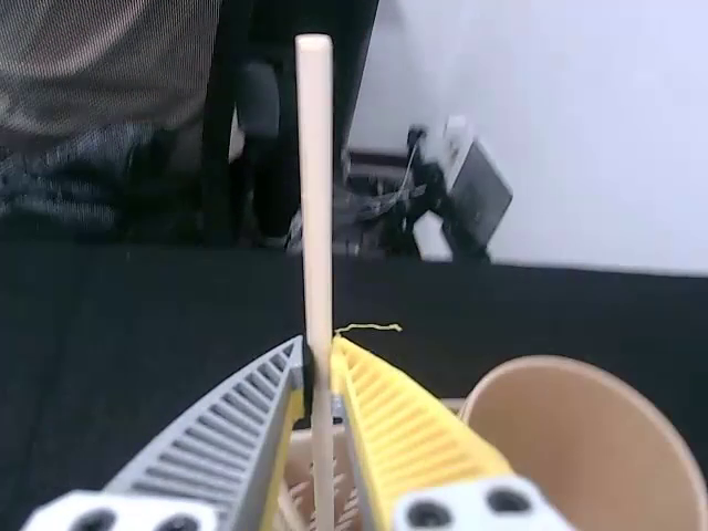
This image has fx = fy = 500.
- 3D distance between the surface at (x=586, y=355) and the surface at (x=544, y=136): 734 mm.
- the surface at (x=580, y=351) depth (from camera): 427 mm.
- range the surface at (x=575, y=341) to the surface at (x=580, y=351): 10 mm.
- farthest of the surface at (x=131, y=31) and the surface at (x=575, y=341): The surface at (x=131, y=31).
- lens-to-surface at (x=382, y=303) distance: 422 mm.
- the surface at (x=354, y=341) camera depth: 391 mm.
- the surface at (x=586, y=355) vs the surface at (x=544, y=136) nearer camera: The surface at (x=586, y=355).
